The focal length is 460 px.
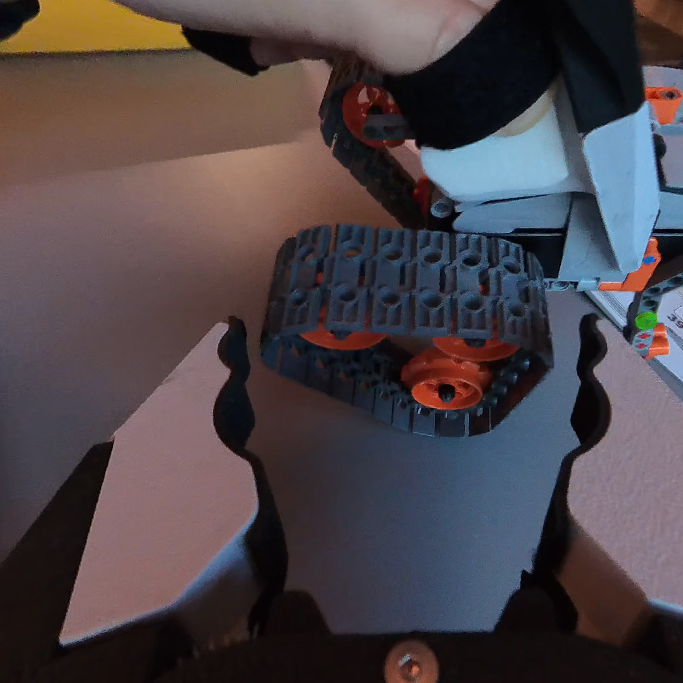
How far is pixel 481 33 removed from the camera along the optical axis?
0.092m

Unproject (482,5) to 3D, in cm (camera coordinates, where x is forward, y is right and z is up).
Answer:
(9.6, 3.1, 7.2)

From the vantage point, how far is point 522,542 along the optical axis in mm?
179

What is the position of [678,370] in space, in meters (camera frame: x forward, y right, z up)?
(0.242, 0.202, -0.018)

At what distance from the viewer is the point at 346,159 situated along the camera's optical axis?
21.0cm

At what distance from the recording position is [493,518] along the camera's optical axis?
0.186 meters

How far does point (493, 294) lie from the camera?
128 mm

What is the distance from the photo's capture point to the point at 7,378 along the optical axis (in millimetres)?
220

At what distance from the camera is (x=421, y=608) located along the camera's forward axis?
0.540ft

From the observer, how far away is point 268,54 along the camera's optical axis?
0.468ft

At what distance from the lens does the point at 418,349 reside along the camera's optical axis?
22.4 cm
